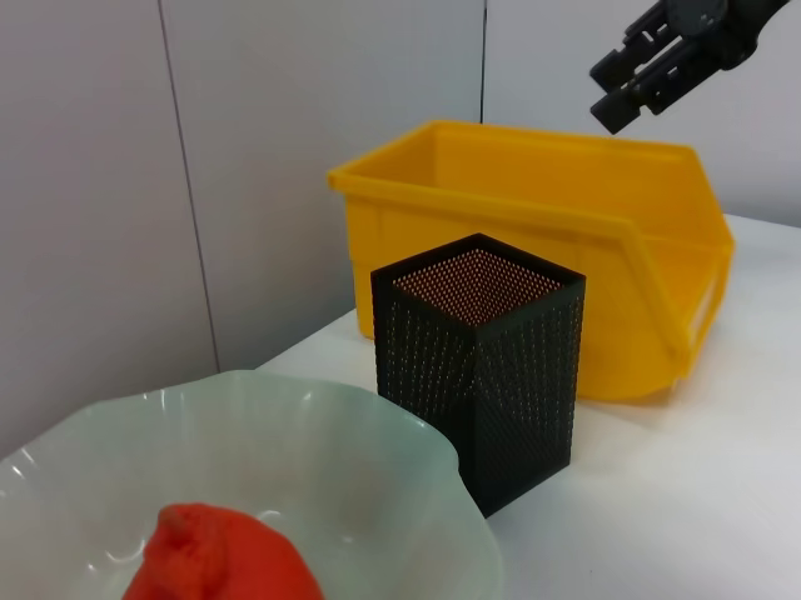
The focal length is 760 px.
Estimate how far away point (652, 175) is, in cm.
48.7
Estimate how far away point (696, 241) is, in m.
0.492
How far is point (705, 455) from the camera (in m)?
0.400
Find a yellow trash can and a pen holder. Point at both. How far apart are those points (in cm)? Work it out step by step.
Yellow trash can: pixel (660, 293), depth ≈ 38.6 cm
Pen holder: pixel (466, 363), depth ≈ 32.0 cm
Offset in the image plane ≈ 10.8 cm
Depth offset = 38.6 − 32.0 = 6.6 cm
Distance = √(offset in the image plane² + depth offset²) = √(10.8² + 6.6²) = 12.7 cm
